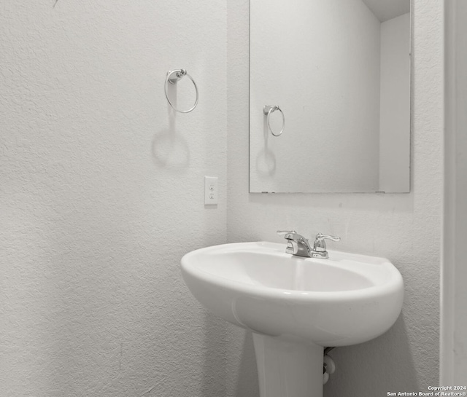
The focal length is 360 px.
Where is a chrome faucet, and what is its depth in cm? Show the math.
Pixel: (304, 245)
Edges: (277, 233), (338, 240)
Span in the image = √((338 - 277)² + (240 - 233)²) = 61 px
True span ≈ 19.3 cm
Distance from the camera = focal length · true span / span in the image = 360 · 19.3 / 61 = 113.9 cm
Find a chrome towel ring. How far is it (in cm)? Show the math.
Pixel: (174, 80)
Edges: (173, 70), (188, 112)
Span in the image = √((188 - 173)² + (112 - 70)²) = 45 px
True span ≈ 15.8 cm
Distance from the camera = focal length · true span / span in the image = 360 · 15.8 / 45 = 126.4 cm
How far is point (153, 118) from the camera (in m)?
1.24
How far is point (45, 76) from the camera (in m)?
1.01
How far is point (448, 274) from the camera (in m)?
0.40
